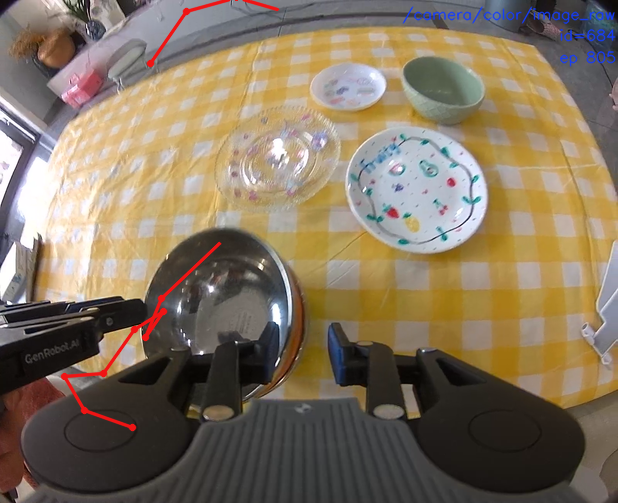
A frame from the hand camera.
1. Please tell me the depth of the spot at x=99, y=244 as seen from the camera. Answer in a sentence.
From the lens, the spot at x=99, y=244 is about 0.359 meters away.
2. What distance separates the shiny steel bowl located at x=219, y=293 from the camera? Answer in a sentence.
The shiny steel bowl located at x=219, y=293 appears at a camera distance of 0.195 meters.
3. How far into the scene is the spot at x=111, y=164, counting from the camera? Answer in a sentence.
The range from the camera to the spot at x=111, y=164 is 0.408 meters.
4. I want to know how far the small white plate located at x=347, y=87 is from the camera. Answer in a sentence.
The estimated depth of the small white plate located at x=347, y=87 from the camera is 0.330 meters.
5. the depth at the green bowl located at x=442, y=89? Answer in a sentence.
The green bowl located at x=442, y=89 has a depth from the camera of 0.283 meters.
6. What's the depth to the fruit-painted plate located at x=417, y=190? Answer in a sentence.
The picture puts the fruit-painted plate located at x=417, y=190 at a depth of 0.268 meters.
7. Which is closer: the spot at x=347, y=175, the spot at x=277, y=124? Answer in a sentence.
When the spot at x=347, y=175 and the spot at x=277, y=124 are compared by distance to the camera, the closer is the spot at x=347, y=175.
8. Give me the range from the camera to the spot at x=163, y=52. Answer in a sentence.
The depth of the spot at x=163, y=52 is 1.276 meters.
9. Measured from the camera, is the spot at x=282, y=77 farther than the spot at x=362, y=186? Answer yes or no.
Yes
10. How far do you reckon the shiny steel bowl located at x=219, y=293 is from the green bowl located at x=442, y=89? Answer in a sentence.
The green bowl located at x=442, y=89 lies at a distance from the shiny steel bowl located at x=219, y=293 of about 0.340 meters.
